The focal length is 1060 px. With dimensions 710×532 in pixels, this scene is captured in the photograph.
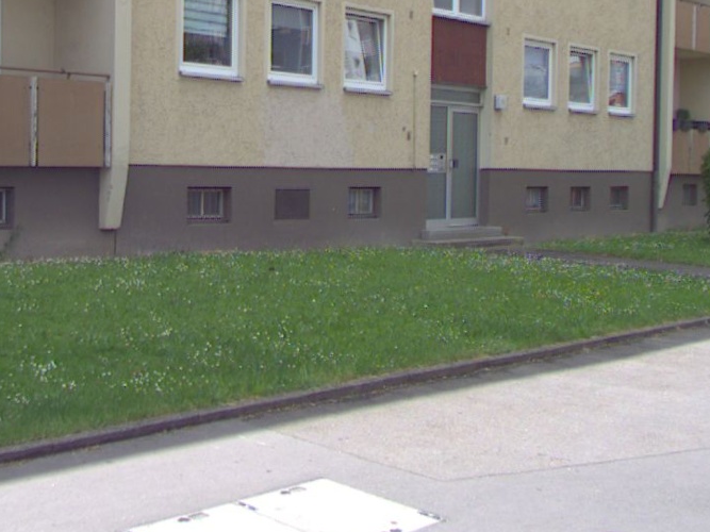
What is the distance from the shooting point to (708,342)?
9957mm

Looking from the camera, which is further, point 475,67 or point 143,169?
point 475,67

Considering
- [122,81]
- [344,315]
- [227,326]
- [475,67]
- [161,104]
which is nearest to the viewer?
[227,326]

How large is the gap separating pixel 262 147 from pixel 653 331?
21.2ft

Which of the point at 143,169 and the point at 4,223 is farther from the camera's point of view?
the point at 143,169

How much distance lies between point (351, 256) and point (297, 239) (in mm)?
2479

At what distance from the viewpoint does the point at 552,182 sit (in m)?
21.8

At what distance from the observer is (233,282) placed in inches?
391

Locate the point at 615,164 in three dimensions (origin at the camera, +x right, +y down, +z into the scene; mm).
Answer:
(5167, -2059, 23596)

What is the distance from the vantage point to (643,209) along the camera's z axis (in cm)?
2489

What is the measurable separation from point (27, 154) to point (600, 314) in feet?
20.1

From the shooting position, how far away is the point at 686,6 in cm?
2556

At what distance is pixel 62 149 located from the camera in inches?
471

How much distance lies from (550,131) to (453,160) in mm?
3084

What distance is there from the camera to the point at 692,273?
15145 millimetres

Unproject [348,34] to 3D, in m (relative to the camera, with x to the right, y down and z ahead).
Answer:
(-0.11, -3.41, 16.43)

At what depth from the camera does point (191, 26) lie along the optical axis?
549 inches

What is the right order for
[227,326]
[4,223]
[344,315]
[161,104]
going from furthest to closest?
[161,104]
[4,223]
[344,315]
[227,326]

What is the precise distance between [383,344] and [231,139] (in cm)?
732

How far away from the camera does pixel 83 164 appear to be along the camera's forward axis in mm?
12475

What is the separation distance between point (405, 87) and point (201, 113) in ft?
15.2

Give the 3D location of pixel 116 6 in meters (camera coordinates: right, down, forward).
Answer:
(-2.85, -3.02, 12.41)

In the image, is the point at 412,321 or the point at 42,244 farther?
the point at 42,244
